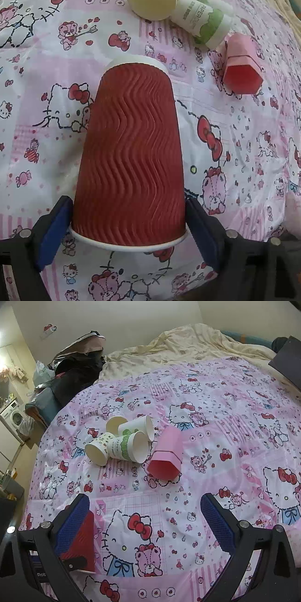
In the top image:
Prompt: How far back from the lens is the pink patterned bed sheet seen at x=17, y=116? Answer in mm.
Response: ~136 mm

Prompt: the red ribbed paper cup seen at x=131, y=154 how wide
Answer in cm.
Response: ~6.3 cm

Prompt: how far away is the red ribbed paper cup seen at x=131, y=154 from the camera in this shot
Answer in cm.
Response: ~8.9 cm

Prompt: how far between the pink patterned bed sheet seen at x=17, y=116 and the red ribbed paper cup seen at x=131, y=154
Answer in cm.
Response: ~12.4 cm

